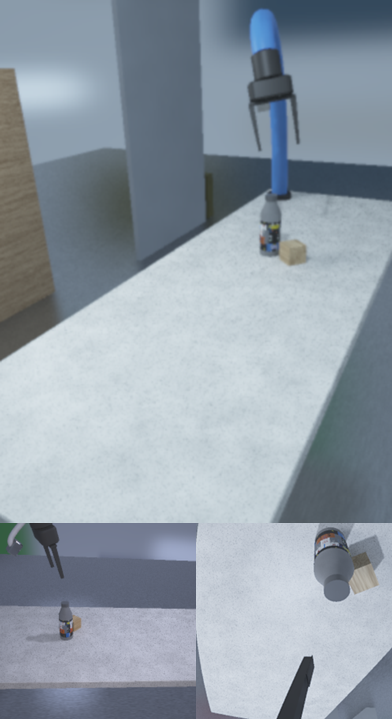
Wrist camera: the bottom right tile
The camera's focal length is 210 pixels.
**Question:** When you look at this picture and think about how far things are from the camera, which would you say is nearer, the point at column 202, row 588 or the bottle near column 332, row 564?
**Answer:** the bottle near column 332, row 564

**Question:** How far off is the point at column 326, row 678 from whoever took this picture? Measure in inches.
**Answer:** 25 in

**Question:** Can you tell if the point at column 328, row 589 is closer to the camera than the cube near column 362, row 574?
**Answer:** yes

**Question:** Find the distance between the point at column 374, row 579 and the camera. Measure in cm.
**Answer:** 33 cm

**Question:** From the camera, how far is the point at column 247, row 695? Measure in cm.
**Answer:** 73 cm

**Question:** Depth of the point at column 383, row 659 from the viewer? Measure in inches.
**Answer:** 64 in

